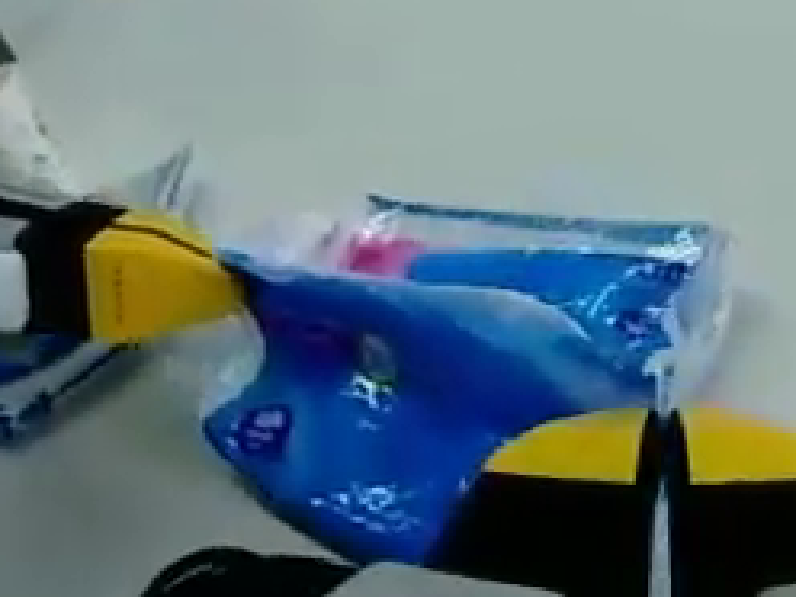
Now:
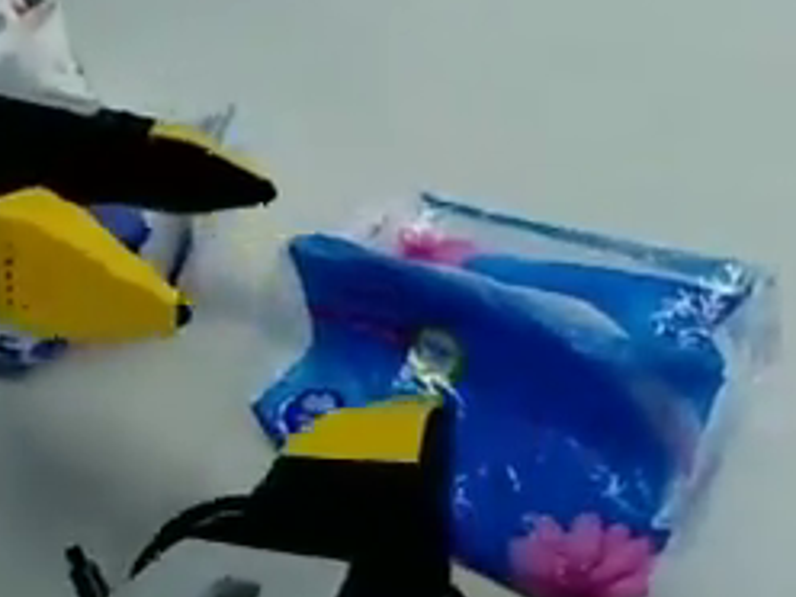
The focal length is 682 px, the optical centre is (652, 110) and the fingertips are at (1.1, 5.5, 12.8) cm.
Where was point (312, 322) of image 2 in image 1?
[264, 342]
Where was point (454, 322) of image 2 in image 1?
[385, 329]
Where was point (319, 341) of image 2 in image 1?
[270, 359]
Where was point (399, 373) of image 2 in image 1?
[348, 382]
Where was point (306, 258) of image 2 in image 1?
[253, 281]
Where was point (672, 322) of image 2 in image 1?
[610, 301]
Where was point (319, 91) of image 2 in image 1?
[273, 114]
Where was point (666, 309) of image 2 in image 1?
[607, 287]
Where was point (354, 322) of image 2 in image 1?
[308, 335]
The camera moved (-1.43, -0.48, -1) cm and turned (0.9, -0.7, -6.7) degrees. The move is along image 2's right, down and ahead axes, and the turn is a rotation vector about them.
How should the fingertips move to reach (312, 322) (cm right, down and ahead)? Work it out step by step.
In image 1: (264, 342)
Lens distortion: too large to triangulate
Depth by eye ≈ 18.0 cm
Right of the camera ≈ -10.3 cm
Down from the camera ≈ 6.4 cm
From the fingertips = (right, down, depth) - fingertips = (-10.3, 6.4, 18.0) - (1.1, 5.5, 12.8) = (-11.4, 0.9, 5.2) cm
Would the fingertips close on that exact spot? no
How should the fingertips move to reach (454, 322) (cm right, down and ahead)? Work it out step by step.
In image 1: (385, 329)
Lens distortion: too large to triangulate
Depth by eye ≈ 17.2 cm
Right of the camera ≈ -5.4 cm
Down from the camera ≈ 5.7 cm
From the fingertips = (right, down, depth) - fingertips = (-5.4, 5.7, 17.2) - (1.1, 5.5, 12.8) = (-6.5, 0.2, 4.4) cm
Would the fingertips close on that exact spot? no
